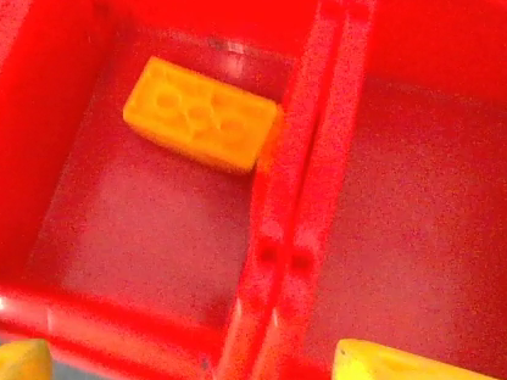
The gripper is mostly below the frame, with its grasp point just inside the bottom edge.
* **the long orange plastic brick @ 206,119 ahead of fingertips along the gripper's pointing direction:** 13.8 centimetres
* **the long orange plastic brick @ 206,119 in-plane TCP correction:** Right: 0.6 centimetres, up: 0.4 centimetres
